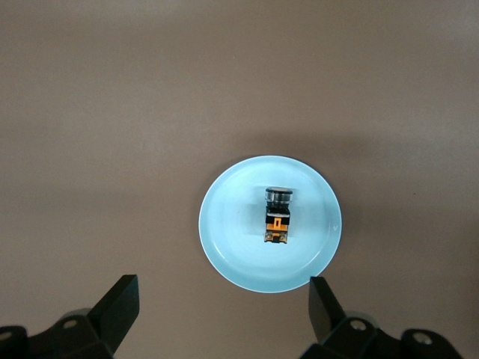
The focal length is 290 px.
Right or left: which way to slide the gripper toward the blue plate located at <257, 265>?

right

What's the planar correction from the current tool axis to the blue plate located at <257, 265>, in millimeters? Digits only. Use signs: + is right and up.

(31, -71)

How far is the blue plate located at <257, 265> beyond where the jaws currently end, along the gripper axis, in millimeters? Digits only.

229

